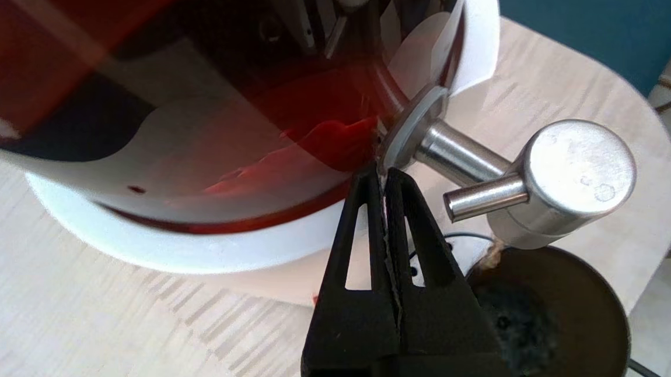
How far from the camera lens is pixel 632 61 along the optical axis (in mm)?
710

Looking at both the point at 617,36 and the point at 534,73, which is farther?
the point at 617,36

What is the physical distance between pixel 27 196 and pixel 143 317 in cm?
22.2

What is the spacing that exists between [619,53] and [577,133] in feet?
2.73

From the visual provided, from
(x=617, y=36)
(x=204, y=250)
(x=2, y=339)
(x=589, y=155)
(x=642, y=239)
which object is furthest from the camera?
(x=617, y=36)

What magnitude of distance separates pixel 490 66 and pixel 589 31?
801 millimetres

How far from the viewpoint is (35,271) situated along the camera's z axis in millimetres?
408

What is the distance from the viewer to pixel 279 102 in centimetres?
8.9

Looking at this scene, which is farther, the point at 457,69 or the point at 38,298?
the point at 38,298

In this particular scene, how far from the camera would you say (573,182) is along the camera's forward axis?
3.45 inches

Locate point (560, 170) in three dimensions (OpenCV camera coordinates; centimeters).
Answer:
(5.3, -0.4, 8.9)

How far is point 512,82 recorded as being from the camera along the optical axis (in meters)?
0.40

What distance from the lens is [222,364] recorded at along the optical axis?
341 millimetres

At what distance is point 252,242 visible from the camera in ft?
0.41

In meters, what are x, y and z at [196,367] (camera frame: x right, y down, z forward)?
(-0.125, 0.162, 0.343)

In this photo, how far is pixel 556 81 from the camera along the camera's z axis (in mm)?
393

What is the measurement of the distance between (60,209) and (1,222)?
42.0cm

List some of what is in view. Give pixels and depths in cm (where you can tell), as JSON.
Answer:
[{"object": "tap", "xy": [553, 181], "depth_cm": 8.9}, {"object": "cup", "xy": [553, 315]}]
